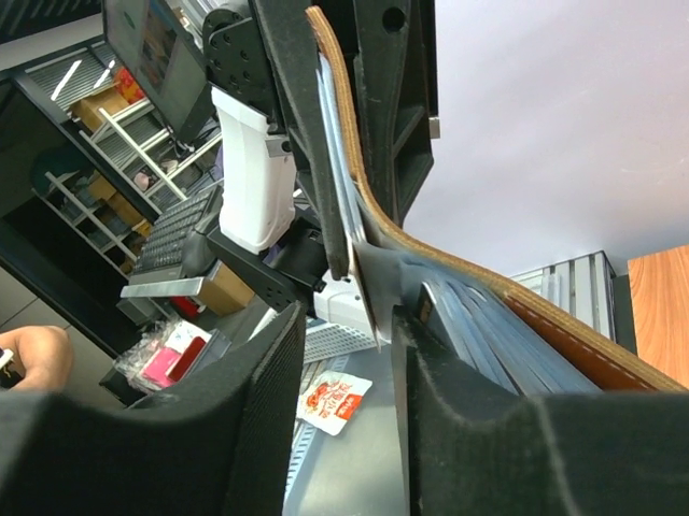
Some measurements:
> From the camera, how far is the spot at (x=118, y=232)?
4.52m.
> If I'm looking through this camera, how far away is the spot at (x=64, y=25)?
4.26m.
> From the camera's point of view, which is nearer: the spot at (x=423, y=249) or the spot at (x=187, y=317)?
The spot at (x=423, y=249).
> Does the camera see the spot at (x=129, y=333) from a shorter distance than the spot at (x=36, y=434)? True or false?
False.
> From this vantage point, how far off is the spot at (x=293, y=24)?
0.15m.
